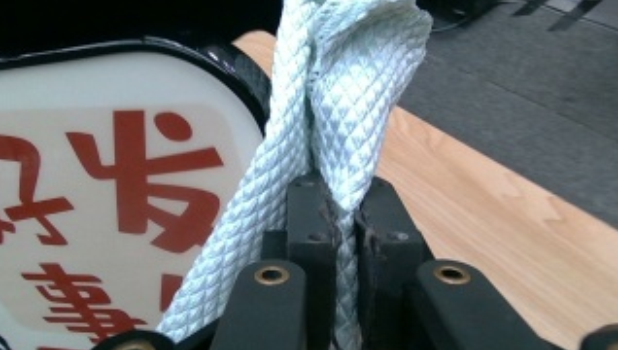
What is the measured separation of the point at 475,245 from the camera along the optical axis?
34.9 cm

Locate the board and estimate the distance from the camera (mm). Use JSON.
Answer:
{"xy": [86, 177], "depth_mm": 117}

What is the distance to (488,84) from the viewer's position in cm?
132.2

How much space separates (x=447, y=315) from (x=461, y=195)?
0.34m

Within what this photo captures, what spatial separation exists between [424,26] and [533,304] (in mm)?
284

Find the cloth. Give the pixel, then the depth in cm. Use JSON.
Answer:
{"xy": [348, 70], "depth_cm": 9.7}

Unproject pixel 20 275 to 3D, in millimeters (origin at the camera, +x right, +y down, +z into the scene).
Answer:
(-108, 37, 154)

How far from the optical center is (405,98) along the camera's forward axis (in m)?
1.36

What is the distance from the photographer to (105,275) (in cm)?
14.5

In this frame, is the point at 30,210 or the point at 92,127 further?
the point at 30,210

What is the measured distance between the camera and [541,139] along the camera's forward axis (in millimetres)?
1167

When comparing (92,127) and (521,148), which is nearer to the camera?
(92,127)

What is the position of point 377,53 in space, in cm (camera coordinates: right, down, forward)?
(1.6, -2.8, 9.9)

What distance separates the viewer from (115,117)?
4.09 inches

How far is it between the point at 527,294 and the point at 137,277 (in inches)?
11.39

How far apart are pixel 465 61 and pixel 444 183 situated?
115.0 cm

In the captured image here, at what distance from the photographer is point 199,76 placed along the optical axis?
9.7 cm

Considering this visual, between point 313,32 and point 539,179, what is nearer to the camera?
point 313,32

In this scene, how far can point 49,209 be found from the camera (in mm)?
128
